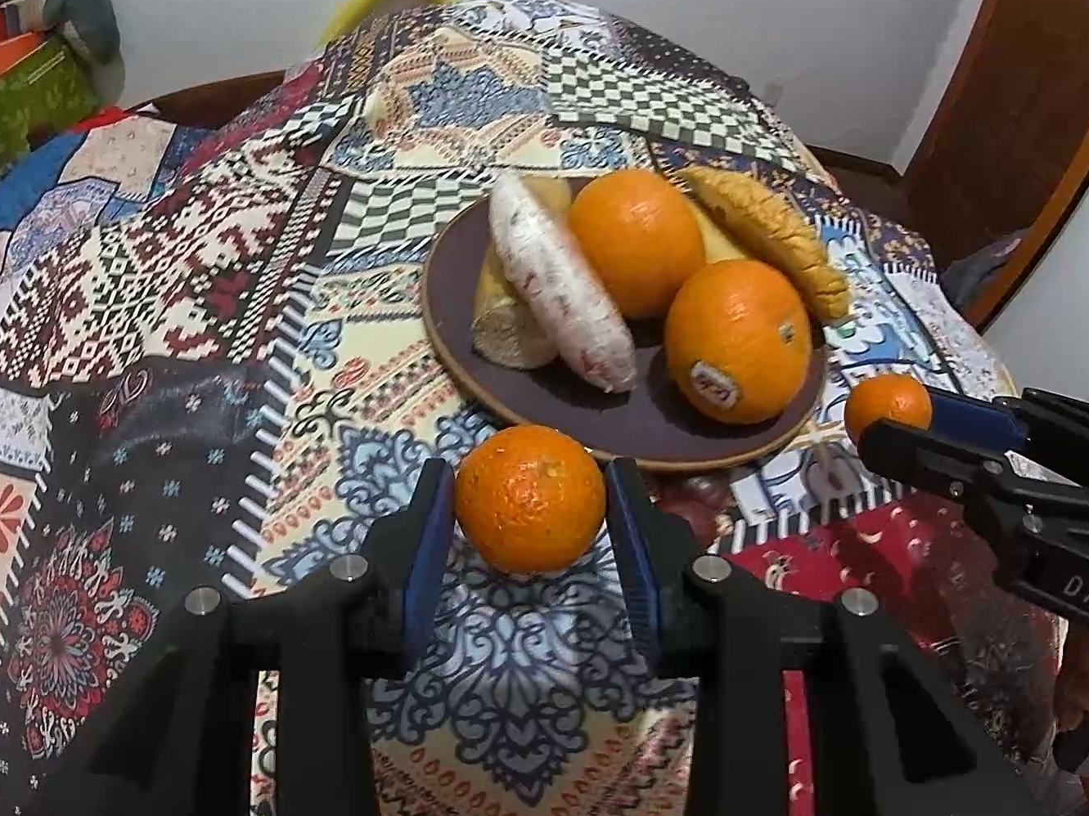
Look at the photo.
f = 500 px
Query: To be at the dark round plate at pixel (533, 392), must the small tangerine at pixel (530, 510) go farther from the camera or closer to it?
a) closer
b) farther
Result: b) farther
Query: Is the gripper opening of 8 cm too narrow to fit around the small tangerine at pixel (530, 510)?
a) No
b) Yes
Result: a) No
